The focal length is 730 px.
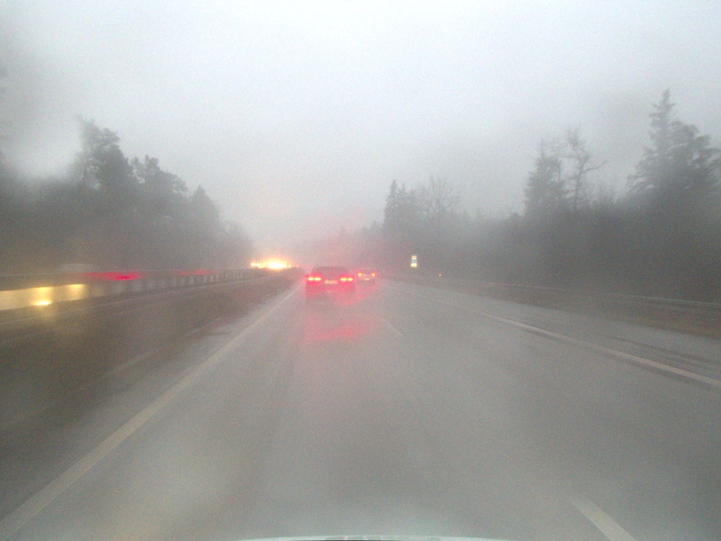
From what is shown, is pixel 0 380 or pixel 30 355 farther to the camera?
pixel 30 355

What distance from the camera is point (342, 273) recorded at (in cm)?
2572

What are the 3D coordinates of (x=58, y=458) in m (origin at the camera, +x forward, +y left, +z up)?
(5.80, 2.43, -1.44)

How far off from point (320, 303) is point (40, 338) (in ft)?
54.9

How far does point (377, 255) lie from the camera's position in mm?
80042

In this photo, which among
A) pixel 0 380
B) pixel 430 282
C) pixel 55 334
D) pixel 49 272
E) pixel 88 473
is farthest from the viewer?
pixel 430 282

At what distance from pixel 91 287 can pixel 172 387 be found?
4.22 meters

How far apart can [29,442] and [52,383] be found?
128 cm

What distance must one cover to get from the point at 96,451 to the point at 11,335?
3000 mm

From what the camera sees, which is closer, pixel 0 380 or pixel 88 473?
pixel 88 473

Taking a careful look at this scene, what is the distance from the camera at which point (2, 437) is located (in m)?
6.13

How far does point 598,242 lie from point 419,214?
44.1 m

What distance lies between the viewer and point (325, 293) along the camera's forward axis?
25606 mm

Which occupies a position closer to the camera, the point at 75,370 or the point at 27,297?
the point at 75,370

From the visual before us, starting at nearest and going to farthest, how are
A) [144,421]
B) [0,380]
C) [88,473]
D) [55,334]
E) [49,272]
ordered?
[88,473] → [0,380] → [144,421] → [55,334] → [49,272]

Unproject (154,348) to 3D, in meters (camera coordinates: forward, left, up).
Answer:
(12.19, 3.48, -1.25)

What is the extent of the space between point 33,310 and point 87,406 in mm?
2536

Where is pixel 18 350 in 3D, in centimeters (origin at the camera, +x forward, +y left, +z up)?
(775, 368, -82)

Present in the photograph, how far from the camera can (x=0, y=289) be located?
8.40m

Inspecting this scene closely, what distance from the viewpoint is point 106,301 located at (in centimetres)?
1167

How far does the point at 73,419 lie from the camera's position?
7.48m

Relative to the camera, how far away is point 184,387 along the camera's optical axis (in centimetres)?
918

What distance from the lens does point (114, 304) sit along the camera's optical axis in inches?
538
